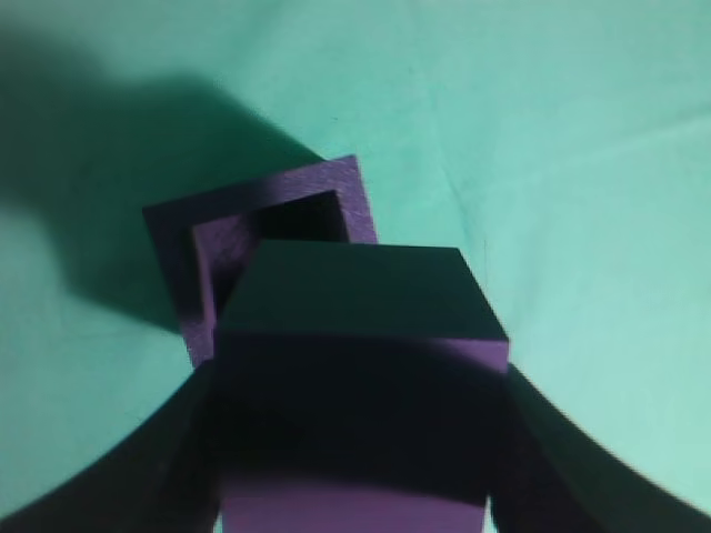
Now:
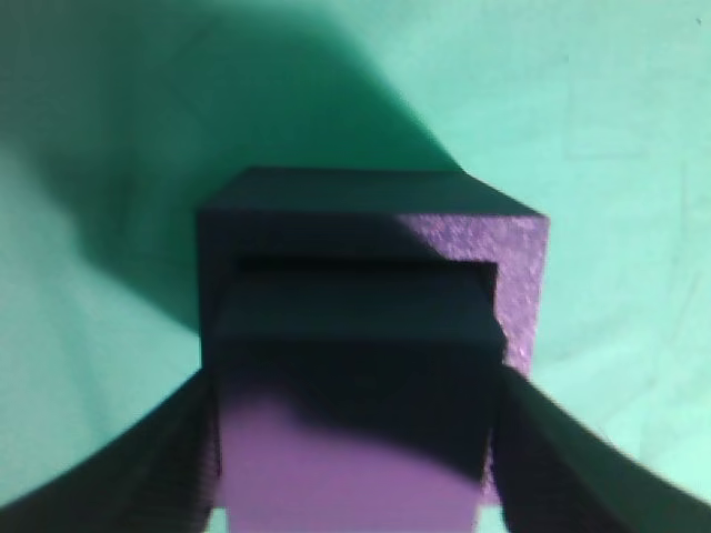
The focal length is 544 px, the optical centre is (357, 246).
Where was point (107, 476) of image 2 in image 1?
on the gripper
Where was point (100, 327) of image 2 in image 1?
[59, 405]
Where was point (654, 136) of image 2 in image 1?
[420, 154]
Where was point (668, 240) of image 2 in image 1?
[456, 220]
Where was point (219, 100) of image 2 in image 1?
[107, 212]
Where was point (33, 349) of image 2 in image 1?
[11, 438]
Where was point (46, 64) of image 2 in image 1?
out of view
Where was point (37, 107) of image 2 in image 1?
out of view
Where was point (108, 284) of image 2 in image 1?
[57, 370]
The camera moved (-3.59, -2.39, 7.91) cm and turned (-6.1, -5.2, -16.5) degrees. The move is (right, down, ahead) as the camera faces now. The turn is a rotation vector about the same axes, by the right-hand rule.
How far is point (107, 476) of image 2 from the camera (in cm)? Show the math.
Match in image 1: it moves with the camera, so can't triangulate
Estimated depth ≈ 7.4 cm
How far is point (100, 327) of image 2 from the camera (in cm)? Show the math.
Match in image 1: (59, 405)
Lens distortion: small
Corrected for the turn = (59, 405) rotated by (6.1, 5.2, 16.5) degrees = (102, 261)
Disparity in y = 261 − 327 = -66 px
Pixels from centre = 261 − 246 = 15 px
Depth = (focal length × move down − pixels from centre × move ahead) / disparity = (544 × (-2.39) − 15 × 7.91) / (-66) = (-1300.16 − 118.65) / (-66) = -1418.81 / (-66) = 21.5 cm
